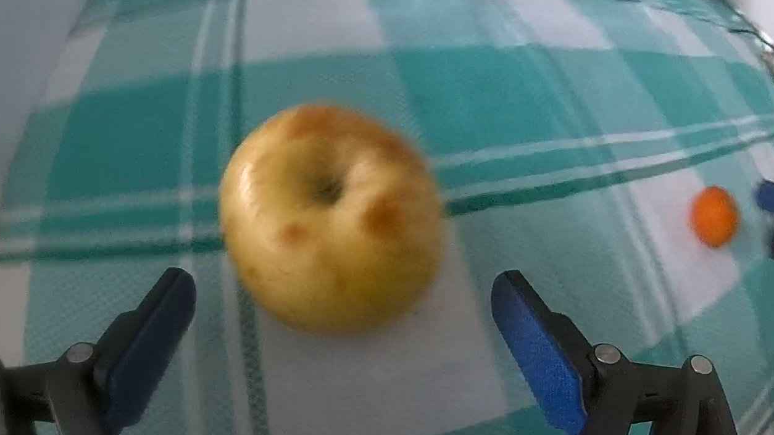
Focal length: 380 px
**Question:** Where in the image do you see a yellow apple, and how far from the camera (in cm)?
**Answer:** x=331, y=218, 8.8 cm

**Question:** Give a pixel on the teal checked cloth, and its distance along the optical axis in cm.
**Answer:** x=531, y=103, 17.2 cm

